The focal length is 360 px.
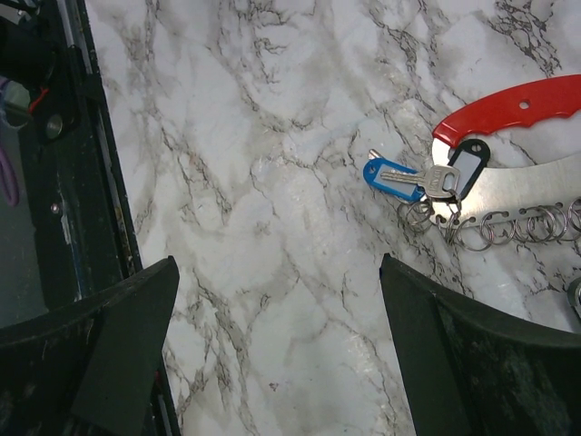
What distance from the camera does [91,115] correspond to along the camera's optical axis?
42.1 centimetres

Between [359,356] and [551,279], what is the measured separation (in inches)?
5.40

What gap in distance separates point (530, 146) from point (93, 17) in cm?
49.3

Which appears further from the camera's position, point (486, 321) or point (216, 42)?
point (216, 42)

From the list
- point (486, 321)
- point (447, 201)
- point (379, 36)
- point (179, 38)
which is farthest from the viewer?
point (179, 38)

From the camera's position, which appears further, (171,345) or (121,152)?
(121,152)

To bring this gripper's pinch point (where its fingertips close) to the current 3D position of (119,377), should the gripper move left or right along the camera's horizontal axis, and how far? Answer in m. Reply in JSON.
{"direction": "left", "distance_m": 0.043}

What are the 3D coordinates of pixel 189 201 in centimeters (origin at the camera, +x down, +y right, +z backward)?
(-1.8, -10.0, -34.4)

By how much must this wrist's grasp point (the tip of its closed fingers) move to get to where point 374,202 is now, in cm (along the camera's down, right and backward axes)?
(-3.3, 6.8, -12.4)

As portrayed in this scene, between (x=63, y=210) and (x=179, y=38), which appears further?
(x=63, y=210)

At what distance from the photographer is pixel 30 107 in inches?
17.69

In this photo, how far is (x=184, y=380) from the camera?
32.6 centimetres

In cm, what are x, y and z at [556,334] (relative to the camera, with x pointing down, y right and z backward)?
(2.4, 5.5, -7.3)

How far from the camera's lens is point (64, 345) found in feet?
0.249

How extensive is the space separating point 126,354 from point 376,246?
0.656ft

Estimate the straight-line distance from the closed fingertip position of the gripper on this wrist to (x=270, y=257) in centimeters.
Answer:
15.5

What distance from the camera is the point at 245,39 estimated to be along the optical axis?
0.337 metres

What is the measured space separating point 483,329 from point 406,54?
0.254m

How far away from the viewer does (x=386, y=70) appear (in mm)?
279

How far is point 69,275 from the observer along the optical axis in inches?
15.72

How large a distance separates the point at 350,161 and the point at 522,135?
11.8 centimetres

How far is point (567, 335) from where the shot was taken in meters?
0.073

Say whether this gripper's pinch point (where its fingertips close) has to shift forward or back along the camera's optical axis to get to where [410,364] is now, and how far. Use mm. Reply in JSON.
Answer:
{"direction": "back", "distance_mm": 35}

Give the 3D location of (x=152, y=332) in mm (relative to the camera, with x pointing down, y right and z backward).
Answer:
(39, -49, -122)

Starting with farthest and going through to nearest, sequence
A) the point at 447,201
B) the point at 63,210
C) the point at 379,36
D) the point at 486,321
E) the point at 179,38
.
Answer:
the point at 63,210, the point at 179,38, the point at 379,36, the point at 447,201, the point at 486,321

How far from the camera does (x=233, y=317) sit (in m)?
0.312

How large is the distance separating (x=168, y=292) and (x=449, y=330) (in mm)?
101
